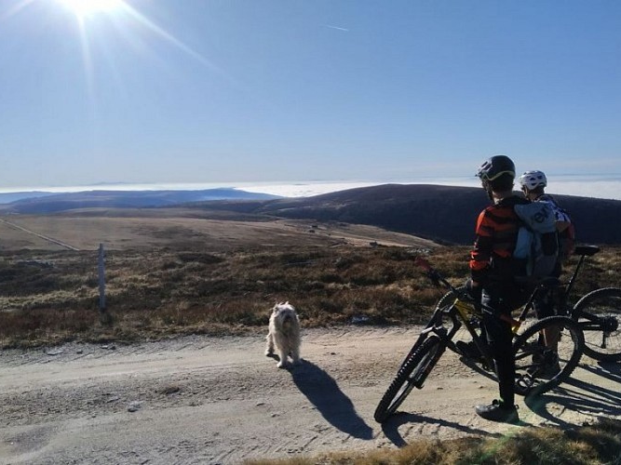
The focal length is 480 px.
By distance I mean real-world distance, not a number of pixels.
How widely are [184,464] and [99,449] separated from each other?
3.89 ft

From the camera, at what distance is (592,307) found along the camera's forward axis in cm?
772

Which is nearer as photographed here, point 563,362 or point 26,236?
point 563,362

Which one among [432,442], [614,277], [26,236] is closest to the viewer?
[432,442]

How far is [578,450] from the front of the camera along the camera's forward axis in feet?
16.0

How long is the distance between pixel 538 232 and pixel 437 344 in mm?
1840

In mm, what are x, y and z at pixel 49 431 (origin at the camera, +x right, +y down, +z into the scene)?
(-3380, 2591, 6258)

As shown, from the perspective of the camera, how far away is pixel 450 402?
21.5 feet

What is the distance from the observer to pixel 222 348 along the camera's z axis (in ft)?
31.7

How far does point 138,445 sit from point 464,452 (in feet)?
12.5

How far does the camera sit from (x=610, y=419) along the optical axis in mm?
5576

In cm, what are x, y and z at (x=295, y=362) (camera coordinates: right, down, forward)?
(-26, 229, 846)

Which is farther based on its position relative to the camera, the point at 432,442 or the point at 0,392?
the point at 0,392

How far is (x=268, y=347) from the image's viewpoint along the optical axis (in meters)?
9.18

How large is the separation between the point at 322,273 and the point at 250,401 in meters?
11.3

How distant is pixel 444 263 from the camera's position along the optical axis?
63.3 feet

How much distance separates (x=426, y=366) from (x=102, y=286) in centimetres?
1099

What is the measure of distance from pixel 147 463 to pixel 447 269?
14.6 m

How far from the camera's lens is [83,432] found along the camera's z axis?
20.3 feet

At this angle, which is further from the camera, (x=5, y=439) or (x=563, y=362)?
(x=563, y=362)

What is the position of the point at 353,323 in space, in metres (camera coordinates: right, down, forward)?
(1.01, 2.14, 11.25)

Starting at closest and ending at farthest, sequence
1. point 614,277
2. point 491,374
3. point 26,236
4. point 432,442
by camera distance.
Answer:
1. point 432,442
2. point 491,374
3. point 614,277
4. point 26,236

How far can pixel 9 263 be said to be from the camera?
28.9m
